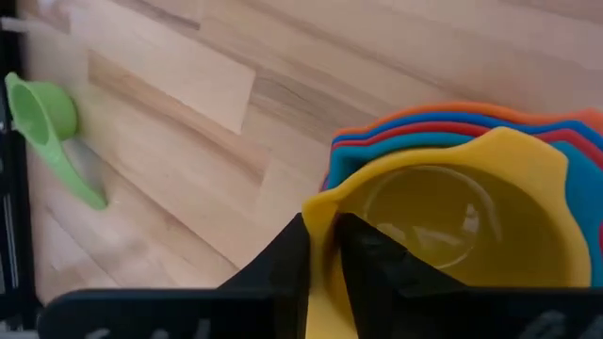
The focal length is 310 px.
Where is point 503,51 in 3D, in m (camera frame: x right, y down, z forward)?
(0.080, -0.047, 0.118)

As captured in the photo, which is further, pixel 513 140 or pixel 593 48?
pixel 593 48

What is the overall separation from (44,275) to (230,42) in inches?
18.72

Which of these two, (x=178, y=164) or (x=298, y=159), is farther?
(x=178, y=164)

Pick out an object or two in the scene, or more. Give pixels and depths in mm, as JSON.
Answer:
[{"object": "yellow cup", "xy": [463, 212], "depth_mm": 118}]

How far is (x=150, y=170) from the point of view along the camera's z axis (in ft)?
0.826

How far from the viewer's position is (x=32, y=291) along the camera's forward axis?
473 mm

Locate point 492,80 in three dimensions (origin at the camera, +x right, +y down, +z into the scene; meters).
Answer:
(0.078, -0.037, 0.122)

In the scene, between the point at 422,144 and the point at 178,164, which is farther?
the point at 178,164

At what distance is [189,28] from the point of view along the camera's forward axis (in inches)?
7.73

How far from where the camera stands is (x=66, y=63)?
0.927 feet

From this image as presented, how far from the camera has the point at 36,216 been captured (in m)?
0.405

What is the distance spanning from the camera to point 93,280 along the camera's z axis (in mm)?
356

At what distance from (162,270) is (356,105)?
9.09 inches

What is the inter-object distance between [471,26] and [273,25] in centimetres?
9.6

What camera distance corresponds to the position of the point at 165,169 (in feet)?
0.791

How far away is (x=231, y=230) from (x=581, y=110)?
0.196 metres

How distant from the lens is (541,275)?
0.098 meters
